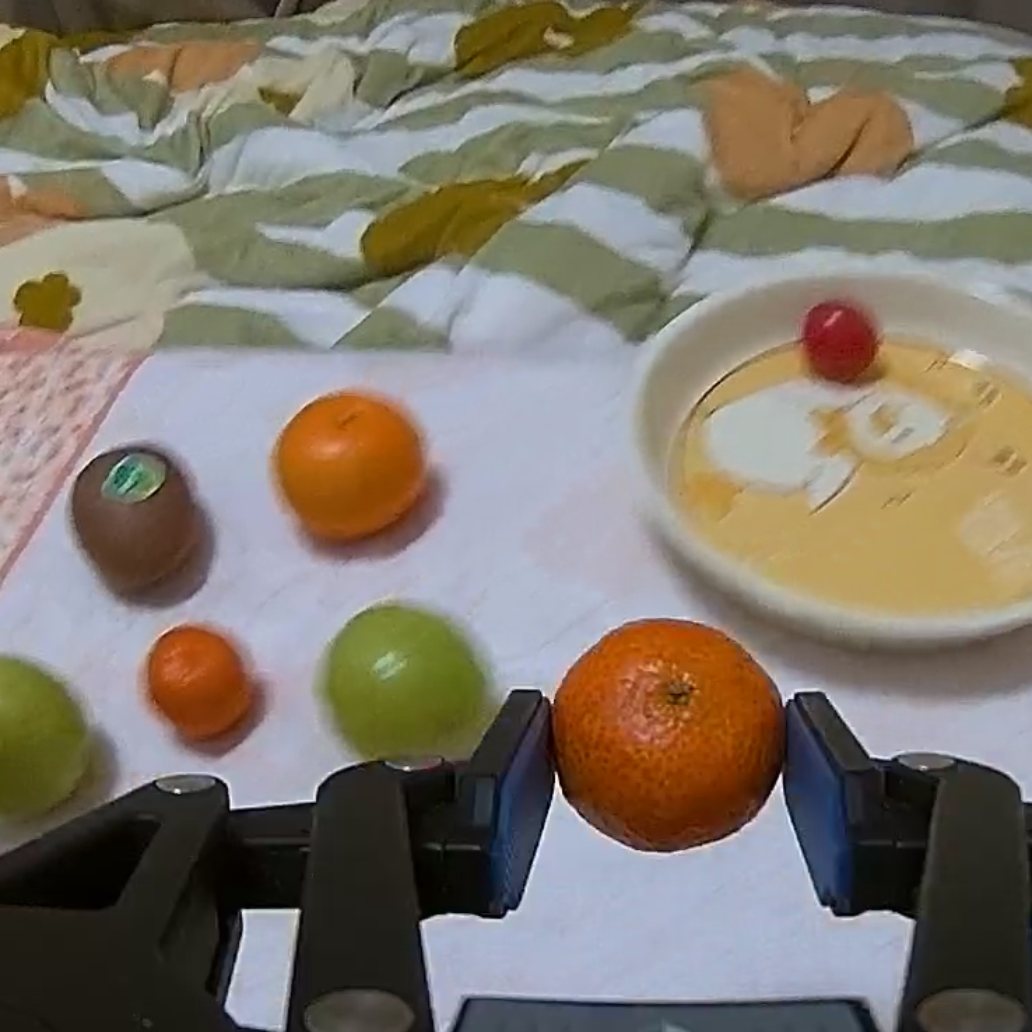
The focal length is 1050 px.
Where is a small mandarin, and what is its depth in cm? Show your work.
Position in the image: (667, 736)
Edge pixels: (669, 618), (669, 852)
Apparent size = 852 − 618 = 234 px
Actual size ≈ 3.1 cm
Distance from the camera = focal length × actual size ÷ apparent size = 1050 × 3.1 ÷ 234 = 13.9 cm
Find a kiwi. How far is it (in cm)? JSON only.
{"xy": [136, 522], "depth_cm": 35.1}
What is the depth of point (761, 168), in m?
0.938
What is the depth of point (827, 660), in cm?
34.2
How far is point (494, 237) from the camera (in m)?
0.793
